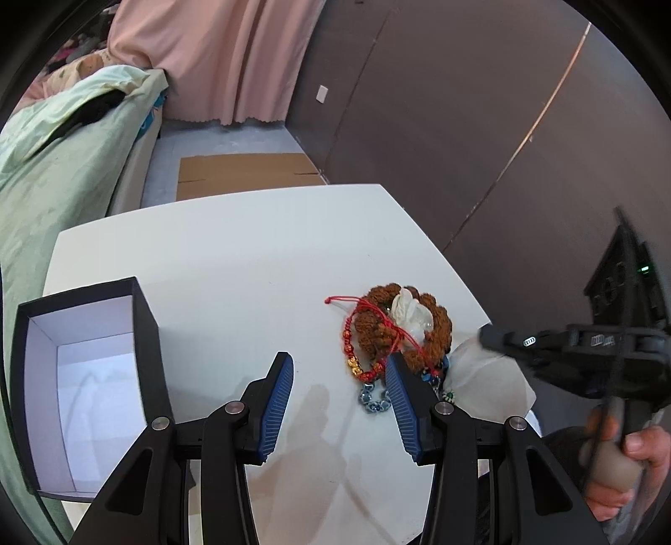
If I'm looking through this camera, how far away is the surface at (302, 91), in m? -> Approx. 1.181 metres
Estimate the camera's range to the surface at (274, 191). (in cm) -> Approx. 28.1 centimetres
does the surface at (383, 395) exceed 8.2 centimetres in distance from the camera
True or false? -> True
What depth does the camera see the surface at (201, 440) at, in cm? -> Approx. 6.4 centimetres
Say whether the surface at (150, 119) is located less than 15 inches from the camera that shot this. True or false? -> False
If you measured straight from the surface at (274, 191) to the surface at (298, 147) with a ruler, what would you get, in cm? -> Approx. 127.9 centimetres
